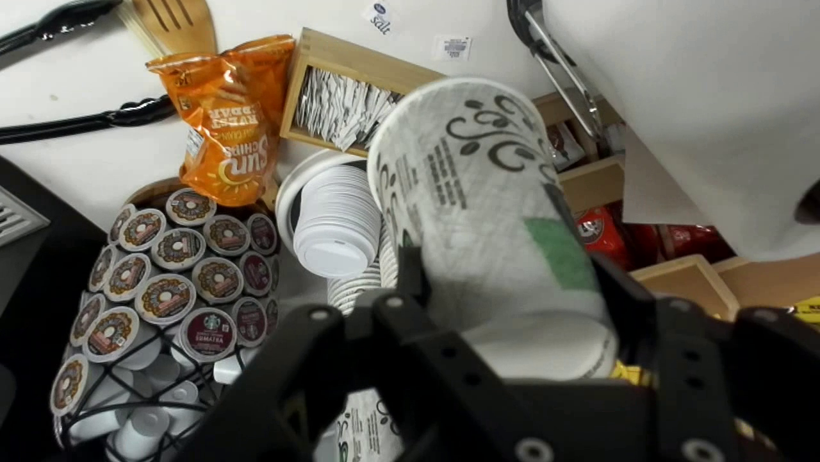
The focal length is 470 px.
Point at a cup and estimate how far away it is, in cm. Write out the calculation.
Pixel: (465, 188)
Endpoints: (422, 262), (569, 212)
Span in the image = sqrt((569 - 422)^2 + (262 - 212)^2) = 155 px
Actual span: about 5.3 cm
Depth = focal length * actual span / span in the image = 470 * 5.3 / 155 = 16.1 cm
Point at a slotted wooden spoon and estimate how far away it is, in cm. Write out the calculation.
Pixel: (177, 23)
Endpoints: (145, 26), (213, 26)
Span in the image = 213 - 145 = 68 px
Actual span: about 6.0 cm
Depth = focal length * actual span / span in the image = 470 * 6.0 / 68 = 41.5 cm
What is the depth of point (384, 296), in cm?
12.6
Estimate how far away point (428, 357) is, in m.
0.09
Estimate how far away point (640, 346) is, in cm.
12.4
